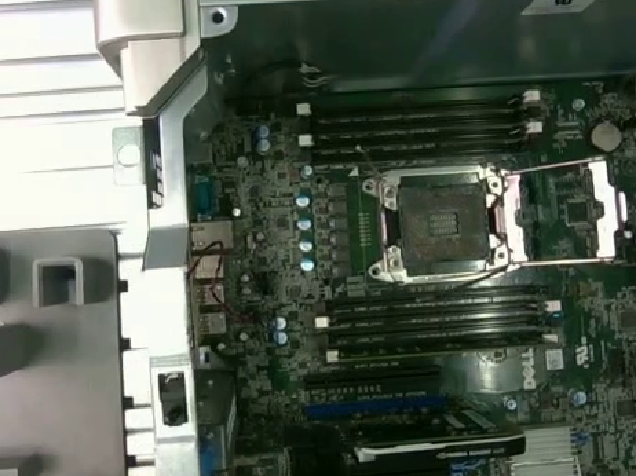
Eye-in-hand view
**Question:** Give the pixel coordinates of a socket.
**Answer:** x=441, y=227

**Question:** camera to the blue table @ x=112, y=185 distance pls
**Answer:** no blue table in this image

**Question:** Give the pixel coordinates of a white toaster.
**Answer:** can't see any white toaster

